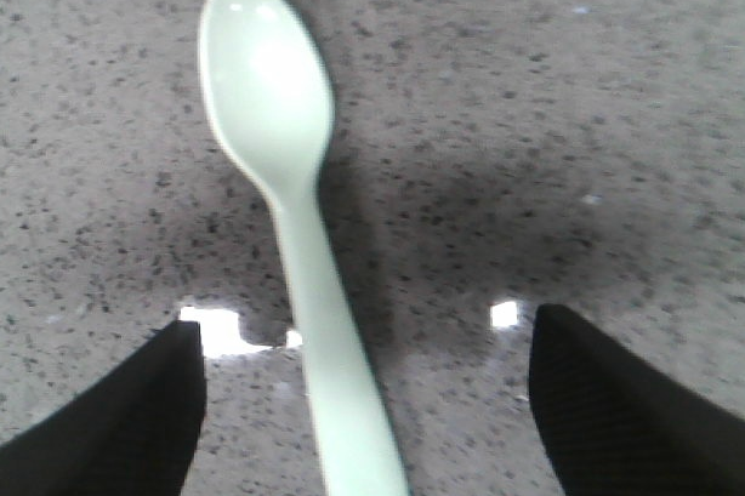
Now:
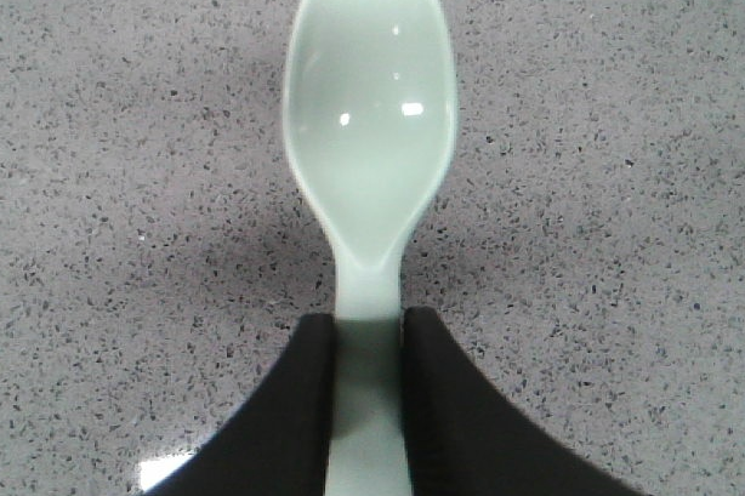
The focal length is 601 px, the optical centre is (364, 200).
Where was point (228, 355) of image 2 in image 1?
[213, 229]
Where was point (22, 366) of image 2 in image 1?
out of view
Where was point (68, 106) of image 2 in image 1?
out of view
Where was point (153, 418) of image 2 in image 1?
[110, 307]
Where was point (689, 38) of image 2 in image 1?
out of view
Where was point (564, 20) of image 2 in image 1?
out of view
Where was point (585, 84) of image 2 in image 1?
out of view
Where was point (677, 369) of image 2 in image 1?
out of view
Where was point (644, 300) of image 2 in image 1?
out of view
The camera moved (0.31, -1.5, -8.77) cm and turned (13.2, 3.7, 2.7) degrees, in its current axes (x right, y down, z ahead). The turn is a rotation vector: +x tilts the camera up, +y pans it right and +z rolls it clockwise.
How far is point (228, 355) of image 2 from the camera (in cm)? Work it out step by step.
Match in image 1: (213, 229)
Lens distortion: small
Without the rotation = (213, 229) rotated by (-13.2, -3.7, -2.7) degrees = (169, 383)
Shift in x = 169 - 228 = -59 px
Pixels from centre = 169 - 364 = -195 px
Depth = (focal length × move right - pixels from centre × move ahead) / shift = (601 × 0.31 - (-195) × (-8.77)) / (-59) = (186.31 - 1710.15) / (-59) = -1523.84 / (-59) = 25.8 cm
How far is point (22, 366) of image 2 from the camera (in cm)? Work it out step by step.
Match in image 1: out of view, so can't triangulate
Depth by eye ≈ 25.2 cm
